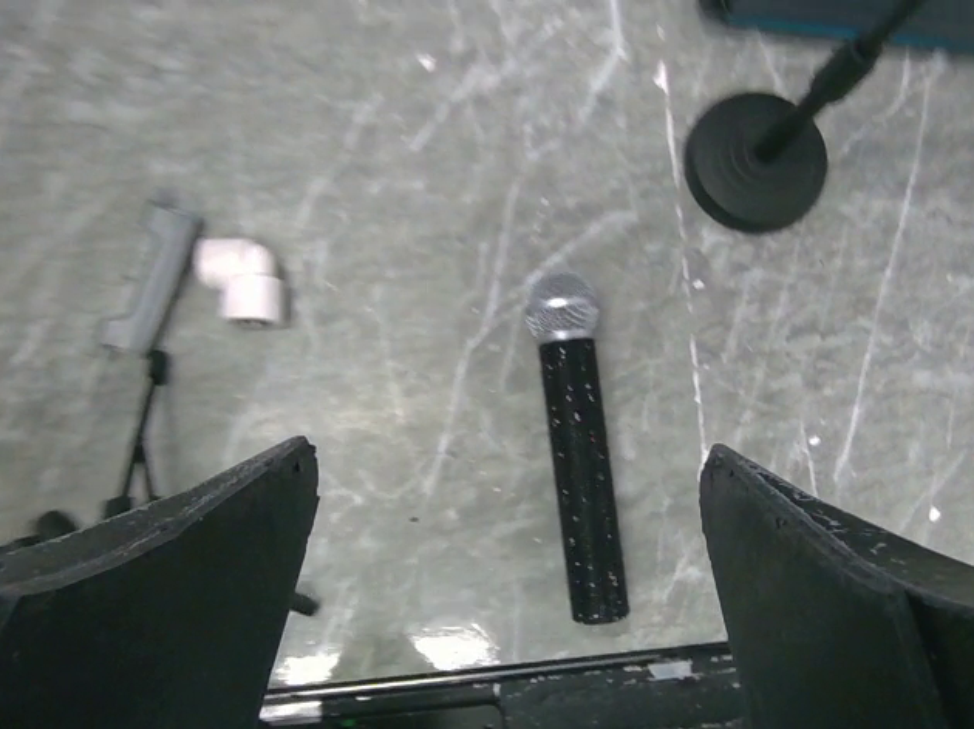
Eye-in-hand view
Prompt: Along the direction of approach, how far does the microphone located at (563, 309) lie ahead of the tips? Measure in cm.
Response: around 23.9 cm

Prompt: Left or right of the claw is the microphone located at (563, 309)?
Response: right

